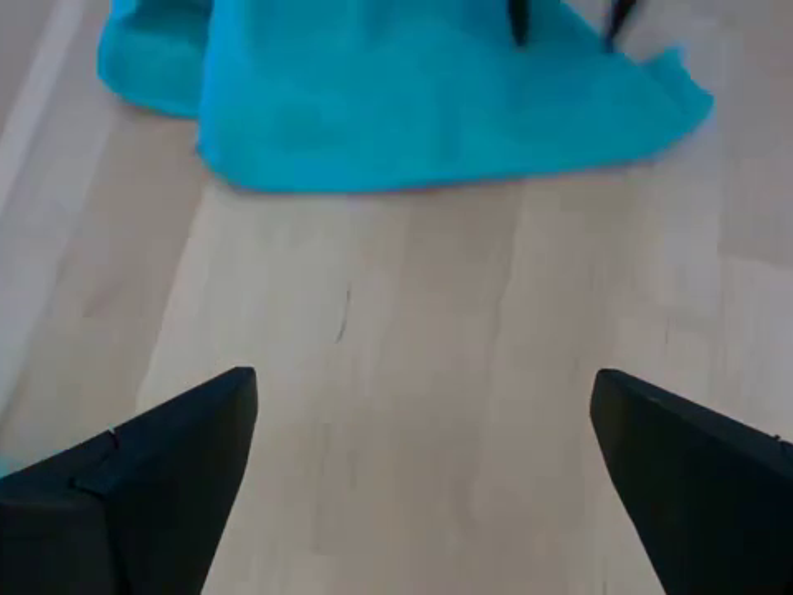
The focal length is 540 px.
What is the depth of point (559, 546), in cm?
21.7
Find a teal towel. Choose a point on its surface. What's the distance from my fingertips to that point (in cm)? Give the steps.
Where the fingertips would meet: pixel (427, 396), depth ≈ 11.0 cm
Teal towel: pixel (357, 96), depth ≈ 25.3 cm
Forward = object depth - fingertip depth = 25.3 - 11.0 = 14.3 cm
Right of the fingertips ≈ -2.0 cm
Down from the fingertips ≈ -11.7 cm
Distance = √(forward² + right² + down²) = √(14.3² + (-2.0)² + (-11.7)²) = 18.6 cm
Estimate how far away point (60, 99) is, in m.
0.25
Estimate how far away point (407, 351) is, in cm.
23.0
